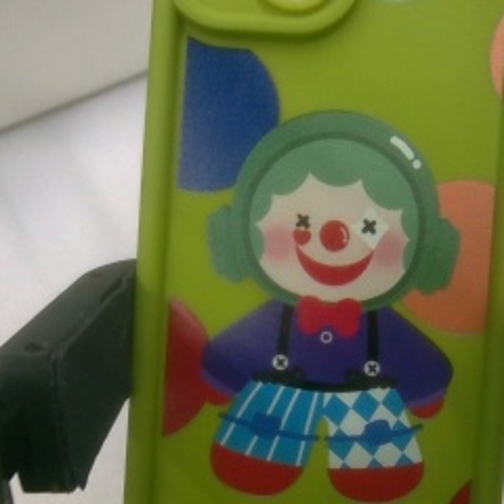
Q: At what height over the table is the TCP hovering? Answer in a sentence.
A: To bring its tips level with the table, the hand must descend 0.085 m.
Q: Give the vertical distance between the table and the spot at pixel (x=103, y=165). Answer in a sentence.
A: Relative to the table, the height of the spot at pixel (x=103, y=165) is 0.000 m.
